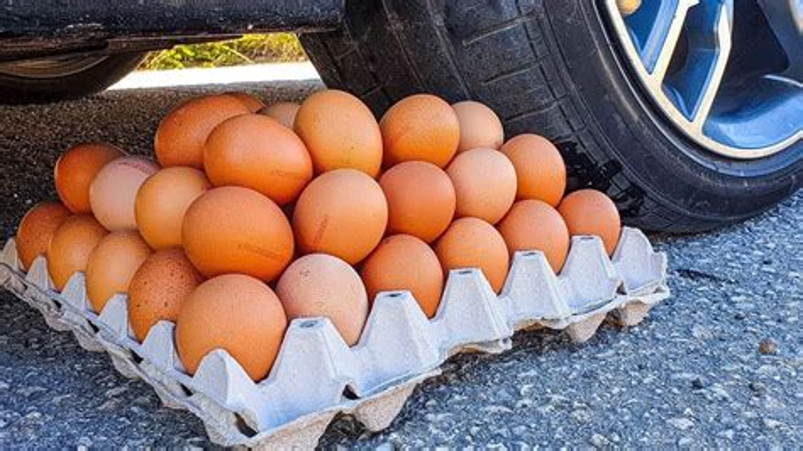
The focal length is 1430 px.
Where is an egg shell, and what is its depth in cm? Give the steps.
Location: (238, 234)
Opposite edges: (185, 221), (292, 248)
Apparent span = sqrt((292 - 185)^2 + (248 - 221)^2) = 110 px
Physical span ≈ 5.0 cm
Depth = focal length * physical span / apparent span = 1430 * 5.0 / 110 = 65.0 cm
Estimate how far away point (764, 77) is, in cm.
99.6
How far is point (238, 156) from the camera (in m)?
0.668
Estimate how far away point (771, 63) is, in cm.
99.5
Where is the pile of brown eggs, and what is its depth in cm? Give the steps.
Location: (302, 217)
Opposite edges: (17, 243), (607, 197)
Apparent span = sqrt((607 - 17)^2 + (243 - 197)^2) = 592 px
Physical span ≈ 28.7 cm
Depth = focal length * physical span / apparent span = 1430 * 28.7 / 592 = 69.3 cm
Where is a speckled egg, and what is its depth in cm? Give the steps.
Location: (231, 324)
Opposite edges: (177, 321), (285, 326)
Apparent span = sqrt((285 - 177)^2 + (326 - 321)^2) = 108 px
Physical span ≈ 4.7 cm
Depth = focal length * physical span / apparent span = 1430 * 4.7 / 108 = 62.2 cm
